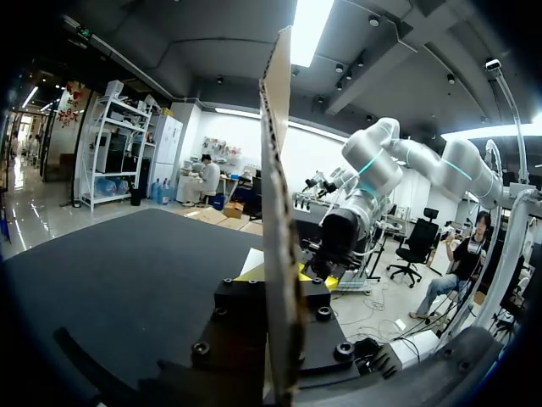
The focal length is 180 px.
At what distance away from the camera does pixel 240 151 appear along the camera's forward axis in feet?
15.993

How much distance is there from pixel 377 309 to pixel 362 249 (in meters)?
0.827

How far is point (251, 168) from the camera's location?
15.565 ft

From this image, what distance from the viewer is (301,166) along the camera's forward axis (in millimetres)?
5007

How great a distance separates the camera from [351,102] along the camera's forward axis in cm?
374.6

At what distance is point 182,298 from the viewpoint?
25.3 centimetres

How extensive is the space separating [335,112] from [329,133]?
0.905m

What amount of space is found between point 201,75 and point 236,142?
226.4 cm

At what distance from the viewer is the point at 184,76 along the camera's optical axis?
3427 millimetres

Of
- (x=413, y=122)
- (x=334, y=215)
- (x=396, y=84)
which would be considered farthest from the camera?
(x=413, y=122)

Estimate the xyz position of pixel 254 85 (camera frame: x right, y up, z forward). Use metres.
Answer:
(-0.491, 3.070, 4.128)

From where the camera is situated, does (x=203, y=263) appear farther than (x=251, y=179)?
No

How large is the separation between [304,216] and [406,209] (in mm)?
5801

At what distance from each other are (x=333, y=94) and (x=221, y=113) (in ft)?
10.560

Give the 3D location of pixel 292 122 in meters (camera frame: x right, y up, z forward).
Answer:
(0.550, 2.106, 4.612)

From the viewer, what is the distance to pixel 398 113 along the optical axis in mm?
3278

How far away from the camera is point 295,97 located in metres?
4.208

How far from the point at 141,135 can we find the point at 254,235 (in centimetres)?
353.9

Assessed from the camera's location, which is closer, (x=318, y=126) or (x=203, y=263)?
(x=203, y=263)

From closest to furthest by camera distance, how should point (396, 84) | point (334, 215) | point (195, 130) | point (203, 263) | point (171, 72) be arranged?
point (334, 215) → point (203, 263) → point (396, 84) → point (171, 72) → point (195, 130)

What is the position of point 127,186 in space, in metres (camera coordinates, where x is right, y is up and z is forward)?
(-2.712, 0.237, 2.528)

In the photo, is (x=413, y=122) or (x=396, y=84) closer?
(x=396, y=84)

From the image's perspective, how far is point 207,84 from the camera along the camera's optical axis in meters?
4.121
